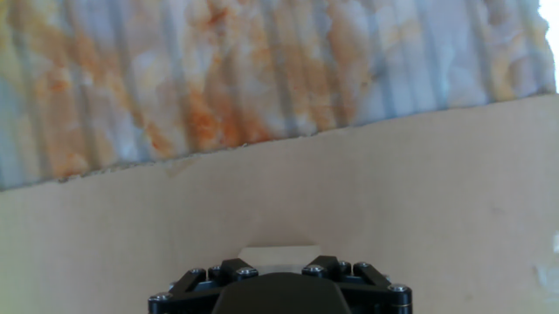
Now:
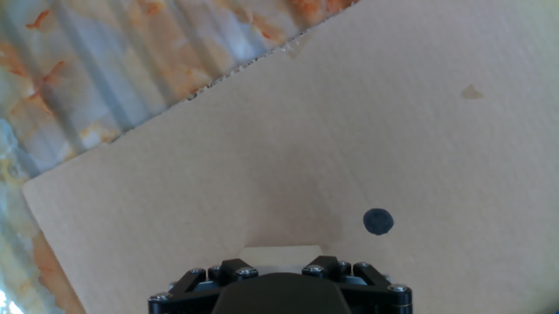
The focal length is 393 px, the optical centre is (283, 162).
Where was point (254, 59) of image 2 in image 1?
[133, 165]
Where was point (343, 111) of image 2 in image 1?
[200, 242]
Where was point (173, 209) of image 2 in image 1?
[12, 278]
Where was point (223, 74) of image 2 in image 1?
[101, 168]
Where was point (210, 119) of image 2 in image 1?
[73, 208]
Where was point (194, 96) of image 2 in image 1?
[65, 180]
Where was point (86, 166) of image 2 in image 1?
out of view
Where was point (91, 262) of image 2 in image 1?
out of view
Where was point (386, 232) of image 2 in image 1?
out of view
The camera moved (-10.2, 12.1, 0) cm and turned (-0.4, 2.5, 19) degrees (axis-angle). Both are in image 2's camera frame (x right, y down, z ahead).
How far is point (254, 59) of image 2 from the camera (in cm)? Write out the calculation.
In image 1: (133, 165)
Lens distortion: small
Corrected for the turn = (133, 165) rotated by (0.4, -2.5, -19) degrees = (122, 215)
Shift in y = 215 - 59 = 156 px
Pixels from centre = 215 - 162 = 53 px
Depth = (focal length × move down - pixels from centre × move ahead) / shift = (393 × 12.1 - 53 × 0) / 156 = (4755.3 - 0) / 156 = 4755.3 / 156 = 30.5 cm
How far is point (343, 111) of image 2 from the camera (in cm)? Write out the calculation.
In image 1: (200, 242)
Lens distortion: small
Corrected for the turn = (200, 242) rotated by (0.4, -2.5, -19) degrees = (213, 266)
Shift in y = 266 - 111 = 155 px
Pixels from centre = 266 - 162 = 104 px
Depth = (focal length × move down - pixels from centre × move ahead) / shift = (393 × 12.1 - 104 × 0) / 155 = (4755.3 - 0) / 155 = 4755.3 / 155 = 30.7 cm
